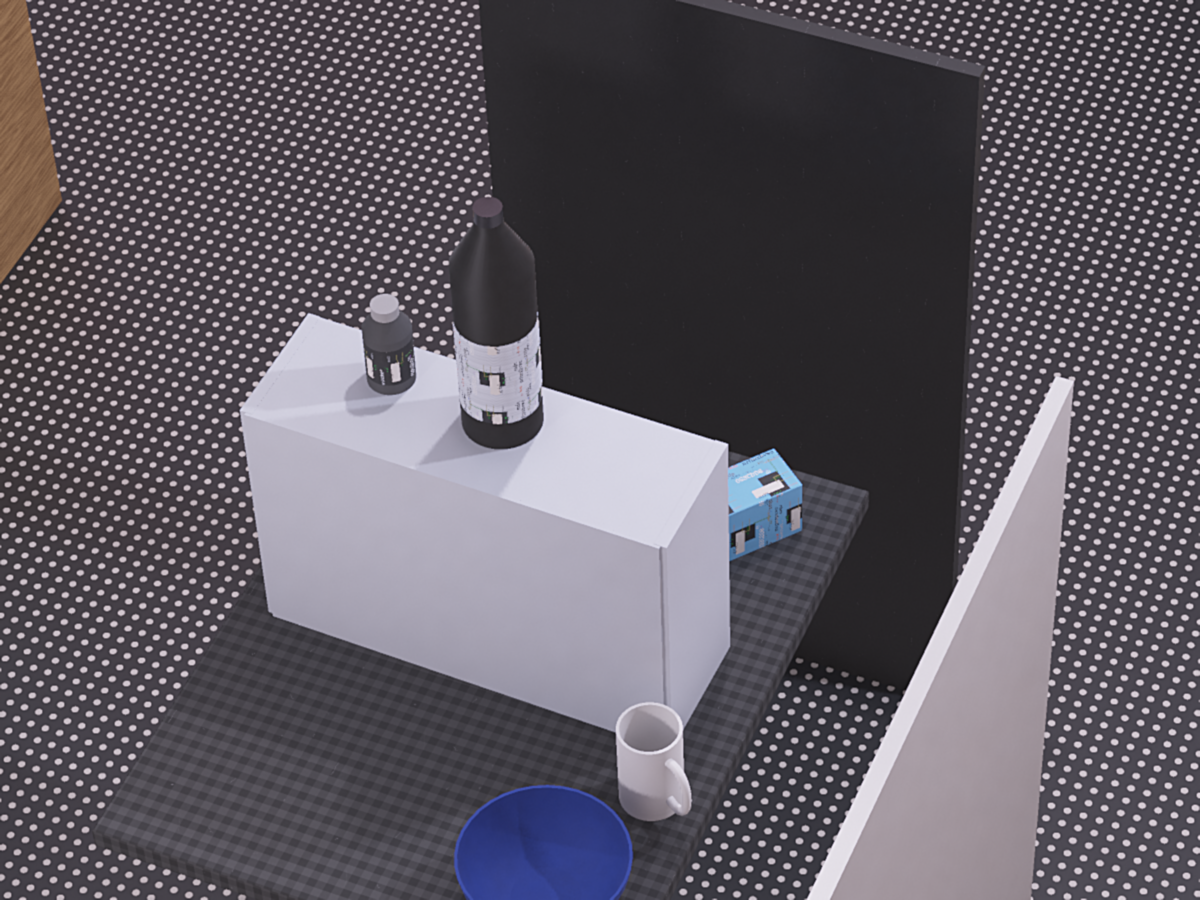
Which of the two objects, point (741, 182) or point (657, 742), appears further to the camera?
point (741, 182)

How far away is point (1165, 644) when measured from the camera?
209.10 inches

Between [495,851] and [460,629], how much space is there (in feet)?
0.872

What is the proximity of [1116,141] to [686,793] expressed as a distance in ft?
7.058

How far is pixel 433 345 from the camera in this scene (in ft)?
18.835

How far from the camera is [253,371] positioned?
5.716m

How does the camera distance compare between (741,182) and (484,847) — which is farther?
(741,182)

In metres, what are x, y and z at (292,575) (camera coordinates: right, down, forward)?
(-0.341, 0.139, 4.352)

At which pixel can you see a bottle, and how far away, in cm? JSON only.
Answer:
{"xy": [388, 347], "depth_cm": 414.1}

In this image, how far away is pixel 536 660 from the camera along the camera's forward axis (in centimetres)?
426.4

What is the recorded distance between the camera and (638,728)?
13.769 feet

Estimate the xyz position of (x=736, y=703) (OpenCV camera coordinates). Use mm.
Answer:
(150, 279, 4316)

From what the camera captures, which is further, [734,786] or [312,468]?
[734,786]

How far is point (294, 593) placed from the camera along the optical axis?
14.352 ft

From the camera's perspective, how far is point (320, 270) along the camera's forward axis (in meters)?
5.855

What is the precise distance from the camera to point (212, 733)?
4310 millimetres

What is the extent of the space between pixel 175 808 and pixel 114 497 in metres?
1.372

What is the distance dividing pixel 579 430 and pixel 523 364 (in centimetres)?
13.1
